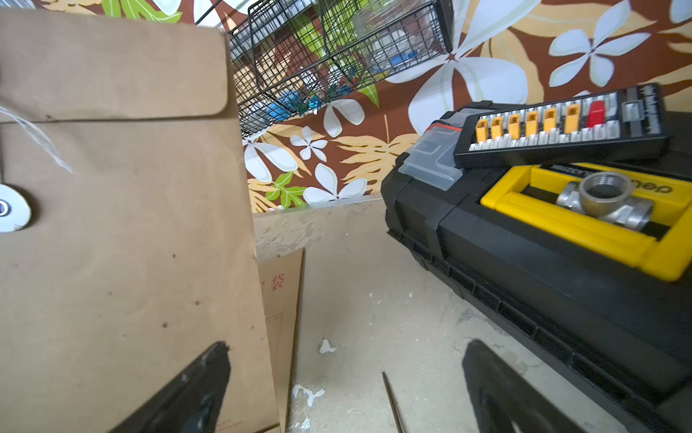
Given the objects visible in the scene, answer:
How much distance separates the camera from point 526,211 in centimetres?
20.1

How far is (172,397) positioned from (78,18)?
158mm

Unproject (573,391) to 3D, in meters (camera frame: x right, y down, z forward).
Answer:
(0.238, 0.170, 0.252)

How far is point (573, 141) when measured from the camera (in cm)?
19.8

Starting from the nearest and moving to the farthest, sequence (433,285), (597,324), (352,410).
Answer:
(597,324), (352,410), (433,285)

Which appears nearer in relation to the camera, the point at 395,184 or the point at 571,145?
the point at 571,145

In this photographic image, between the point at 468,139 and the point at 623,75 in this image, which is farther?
the point at 623,75

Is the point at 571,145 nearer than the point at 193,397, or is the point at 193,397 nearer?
the point at 193,397

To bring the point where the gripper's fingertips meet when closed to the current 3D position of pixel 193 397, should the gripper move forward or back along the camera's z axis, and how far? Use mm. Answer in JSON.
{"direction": "back", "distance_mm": 21}

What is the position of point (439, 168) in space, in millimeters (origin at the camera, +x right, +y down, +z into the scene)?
(110, -51, 281)

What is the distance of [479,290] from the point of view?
254 millimetres

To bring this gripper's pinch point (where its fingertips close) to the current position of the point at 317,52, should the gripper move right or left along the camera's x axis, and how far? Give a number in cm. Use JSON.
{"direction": "left", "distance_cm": 4.9}

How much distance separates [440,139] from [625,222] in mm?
187

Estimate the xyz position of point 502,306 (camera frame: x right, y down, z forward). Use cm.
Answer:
(15.3, 8.2, 23.5)

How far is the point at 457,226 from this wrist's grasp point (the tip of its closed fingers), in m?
0.182

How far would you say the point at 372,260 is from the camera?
483 mm

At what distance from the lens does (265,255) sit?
2.196ft

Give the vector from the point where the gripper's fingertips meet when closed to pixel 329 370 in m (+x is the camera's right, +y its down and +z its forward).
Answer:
(-0.024, 0.177, 0.288)

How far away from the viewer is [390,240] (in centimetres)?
49.4

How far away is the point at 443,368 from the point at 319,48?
506 mm

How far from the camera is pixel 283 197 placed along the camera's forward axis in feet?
2.589

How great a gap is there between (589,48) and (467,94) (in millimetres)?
151

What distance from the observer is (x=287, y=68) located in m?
0.472

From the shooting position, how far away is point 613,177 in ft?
0.567

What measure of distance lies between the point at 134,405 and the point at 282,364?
0.269 metres

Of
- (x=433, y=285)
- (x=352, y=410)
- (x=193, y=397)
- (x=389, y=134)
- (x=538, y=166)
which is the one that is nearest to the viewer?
(x=193, y=397)

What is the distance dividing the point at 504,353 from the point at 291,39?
0.552m
